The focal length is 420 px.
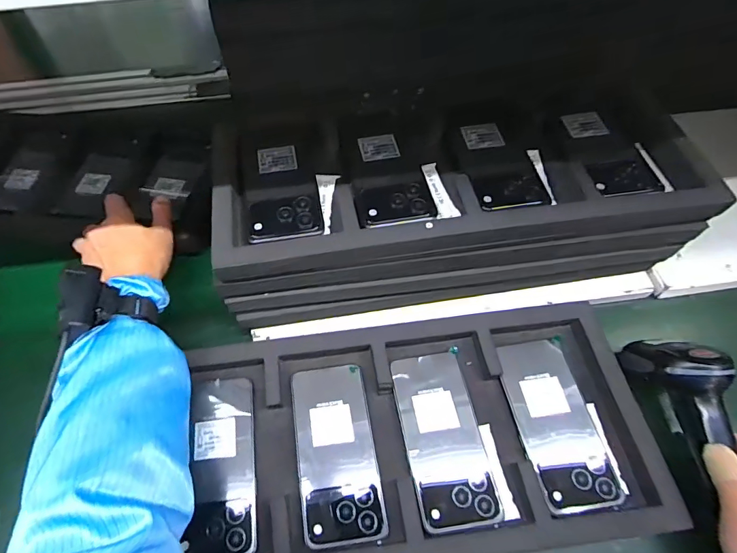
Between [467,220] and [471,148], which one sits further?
[471,148]

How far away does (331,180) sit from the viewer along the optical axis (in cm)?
43.7

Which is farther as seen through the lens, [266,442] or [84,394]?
[266,442]

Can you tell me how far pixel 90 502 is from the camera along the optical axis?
0.25 meters

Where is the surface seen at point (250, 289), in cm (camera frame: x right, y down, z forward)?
(-11.4, 1.2, 39.0)

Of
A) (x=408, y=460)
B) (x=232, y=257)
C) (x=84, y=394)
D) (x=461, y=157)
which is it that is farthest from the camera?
(x=461, y=157)

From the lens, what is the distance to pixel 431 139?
47.7cm

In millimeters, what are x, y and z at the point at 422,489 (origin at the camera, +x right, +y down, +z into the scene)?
(48, 196, 390)

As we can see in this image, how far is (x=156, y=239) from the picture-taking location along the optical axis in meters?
0.44

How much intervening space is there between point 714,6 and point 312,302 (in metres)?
0.77

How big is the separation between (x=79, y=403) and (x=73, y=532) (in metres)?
0.09

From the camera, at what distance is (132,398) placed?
0.32m

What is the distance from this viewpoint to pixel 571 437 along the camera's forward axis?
0.42 metres

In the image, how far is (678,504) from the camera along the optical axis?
0.38 metres

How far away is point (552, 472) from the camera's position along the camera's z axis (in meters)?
0.40

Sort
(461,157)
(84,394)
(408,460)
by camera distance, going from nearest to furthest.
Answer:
1. (84,394)
2. (408,460)
3. (461,157)

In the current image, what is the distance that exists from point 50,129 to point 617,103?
29.75 inches

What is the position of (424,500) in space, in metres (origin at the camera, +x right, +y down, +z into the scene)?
(0.049, 0.204, 0.386)

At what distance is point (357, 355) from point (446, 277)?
126 mm

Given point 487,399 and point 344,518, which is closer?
point 344,518

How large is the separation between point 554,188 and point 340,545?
395 mm

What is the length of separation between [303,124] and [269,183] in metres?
0.09

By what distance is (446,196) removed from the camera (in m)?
0.43
